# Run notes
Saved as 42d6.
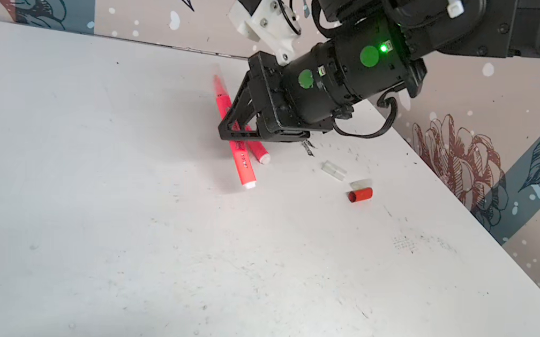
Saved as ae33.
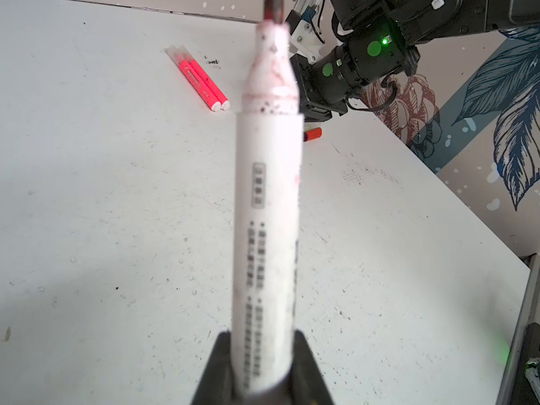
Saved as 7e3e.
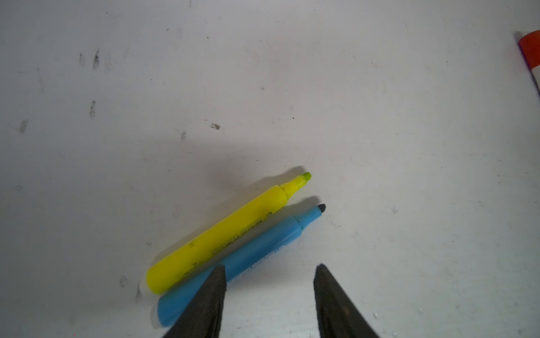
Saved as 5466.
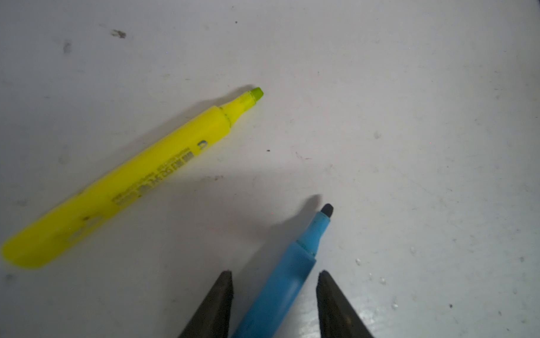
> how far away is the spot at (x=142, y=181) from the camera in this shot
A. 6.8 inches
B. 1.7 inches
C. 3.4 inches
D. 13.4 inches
C
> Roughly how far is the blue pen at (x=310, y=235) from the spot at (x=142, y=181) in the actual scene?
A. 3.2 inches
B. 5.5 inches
A
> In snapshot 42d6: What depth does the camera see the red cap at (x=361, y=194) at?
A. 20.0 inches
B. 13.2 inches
A
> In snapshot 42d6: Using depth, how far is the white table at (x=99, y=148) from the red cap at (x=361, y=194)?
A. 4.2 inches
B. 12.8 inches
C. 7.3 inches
B
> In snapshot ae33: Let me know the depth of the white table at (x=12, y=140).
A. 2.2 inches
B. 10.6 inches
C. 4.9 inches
B
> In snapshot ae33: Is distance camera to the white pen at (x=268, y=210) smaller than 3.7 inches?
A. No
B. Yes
B
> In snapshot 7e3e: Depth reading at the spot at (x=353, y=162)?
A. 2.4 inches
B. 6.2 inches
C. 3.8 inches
B
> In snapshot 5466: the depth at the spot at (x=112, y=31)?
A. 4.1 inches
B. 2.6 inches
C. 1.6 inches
A
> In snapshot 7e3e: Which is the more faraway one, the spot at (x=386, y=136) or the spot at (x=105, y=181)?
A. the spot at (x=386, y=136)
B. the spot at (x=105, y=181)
A
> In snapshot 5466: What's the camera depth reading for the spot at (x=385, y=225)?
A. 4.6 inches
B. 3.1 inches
A
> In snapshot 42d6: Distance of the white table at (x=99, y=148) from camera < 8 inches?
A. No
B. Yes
A
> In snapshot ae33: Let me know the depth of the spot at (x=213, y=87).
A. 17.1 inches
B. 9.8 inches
A
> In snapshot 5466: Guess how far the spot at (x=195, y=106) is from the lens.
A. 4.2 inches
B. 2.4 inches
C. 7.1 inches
A
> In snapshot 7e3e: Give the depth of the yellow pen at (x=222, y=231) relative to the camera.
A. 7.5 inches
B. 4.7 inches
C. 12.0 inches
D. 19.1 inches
B
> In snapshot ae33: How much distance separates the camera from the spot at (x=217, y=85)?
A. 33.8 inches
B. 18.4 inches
B
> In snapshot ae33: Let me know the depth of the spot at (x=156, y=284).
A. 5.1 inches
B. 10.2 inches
B
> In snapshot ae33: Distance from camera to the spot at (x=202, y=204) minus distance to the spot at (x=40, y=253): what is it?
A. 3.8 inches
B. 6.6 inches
A
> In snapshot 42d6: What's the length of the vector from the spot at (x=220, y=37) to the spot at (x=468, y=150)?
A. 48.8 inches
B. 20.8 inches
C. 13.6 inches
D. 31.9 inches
B
